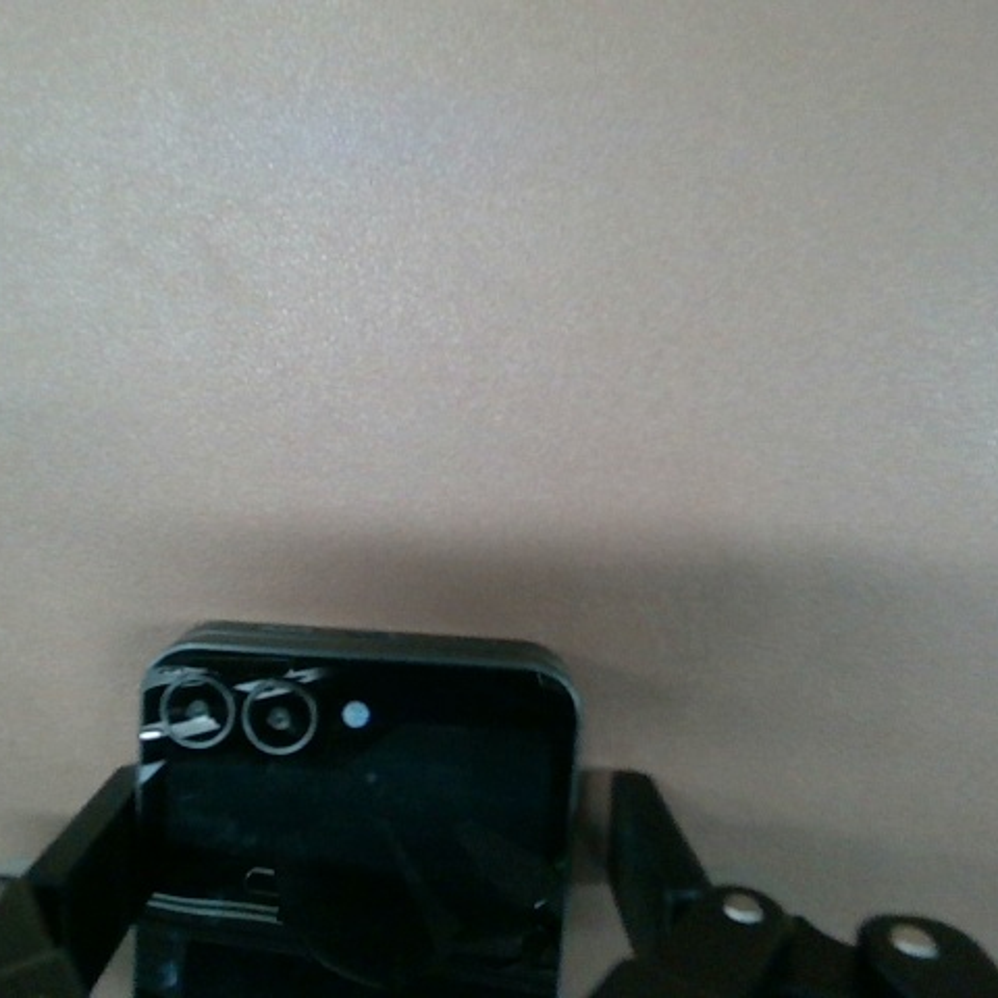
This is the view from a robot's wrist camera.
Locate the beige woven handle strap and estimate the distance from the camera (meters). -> not in frame
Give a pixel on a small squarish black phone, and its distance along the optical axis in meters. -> 366,813, 0.126 meters
